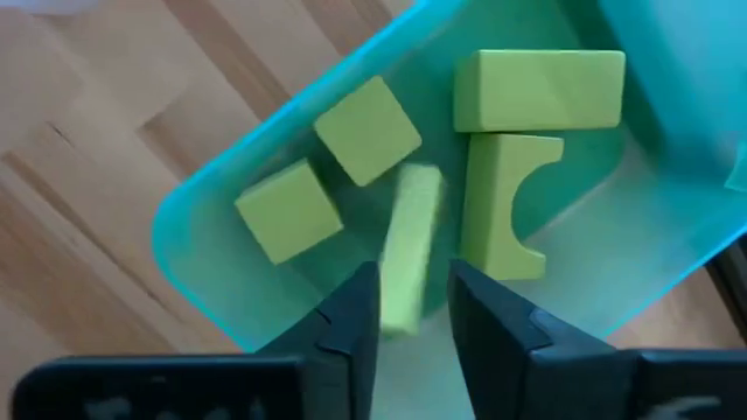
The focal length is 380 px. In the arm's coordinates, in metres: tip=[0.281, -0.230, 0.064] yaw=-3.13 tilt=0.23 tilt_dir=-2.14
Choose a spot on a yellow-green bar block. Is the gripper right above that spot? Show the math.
Yellow-green bar block: pixel (407, 238)
Where the gripper would land: (403, 253)
Gap right in the picture: about 0.002 m
Gap up in the picture: about 0.004 m
Picture right, in the arm's axes = (cos(yaw), sin(yaw)) = (cos(-3.13), sin(-3.13)) = (-1.000, -0.012)
Picture up, in the arm's axes = (-sin(yaw), cos(yaw)) = (0.012, -1.000)
Move = gap right * picture right + gap up * picture up = 0.002 * (-1.000, -0.012) + 0.004 * (0.012, -1.000) = (-0.002, -0.004) m
Target = tip + move = (0.281, -0.230) + (-0.002, -0.004) = (0.279, -0.234) m
Length of the move = sqrt((-0.002)^2 + (-0.004)^2) = 0.004 m
Lined up (within 0.02 m)? 0.004 < 0.02, so yes
